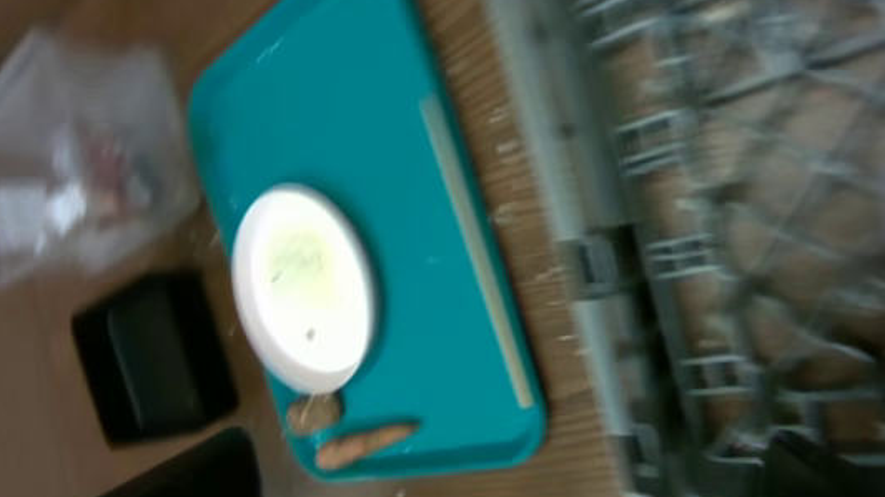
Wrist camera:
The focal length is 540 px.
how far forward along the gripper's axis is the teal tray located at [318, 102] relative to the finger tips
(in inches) 16 in
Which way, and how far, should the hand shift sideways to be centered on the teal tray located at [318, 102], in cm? left 17 cm
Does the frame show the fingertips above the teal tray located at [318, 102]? no
